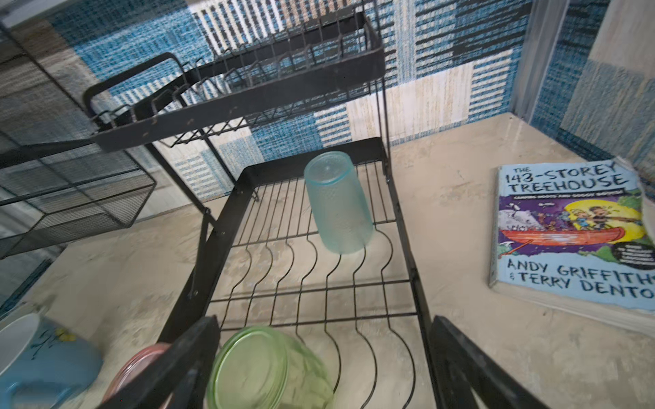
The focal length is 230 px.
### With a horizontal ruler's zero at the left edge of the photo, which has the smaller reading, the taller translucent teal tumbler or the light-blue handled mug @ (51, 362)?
the light-blue handled mug

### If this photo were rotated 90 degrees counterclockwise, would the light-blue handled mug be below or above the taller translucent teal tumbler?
below

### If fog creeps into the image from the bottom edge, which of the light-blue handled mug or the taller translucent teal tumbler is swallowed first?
the light-blue handled mug

